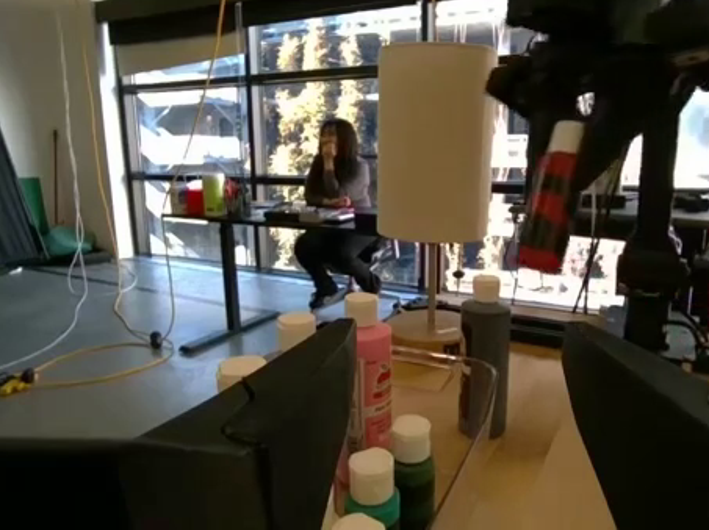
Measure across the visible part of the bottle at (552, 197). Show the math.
Real size ≈ 10.3 cm
Edge pixels: (536, 269), (570, 118)
Apparent size = √((570 - 536)² + (269 - 118)²) = 155 px
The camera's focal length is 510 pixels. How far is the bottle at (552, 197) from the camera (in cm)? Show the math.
Distance from the camera = focal length × real size / apparent size = 510 × 10.3 / 155 = 33.9 cm
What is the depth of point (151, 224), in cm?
459.0
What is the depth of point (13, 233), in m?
4.054
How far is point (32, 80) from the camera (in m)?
4.063
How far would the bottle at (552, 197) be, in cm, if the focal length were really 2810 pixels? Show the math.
Distance from the camera = focal length × real size / apparent size = 2810 × 10.3 / 155 = 186.7 cm
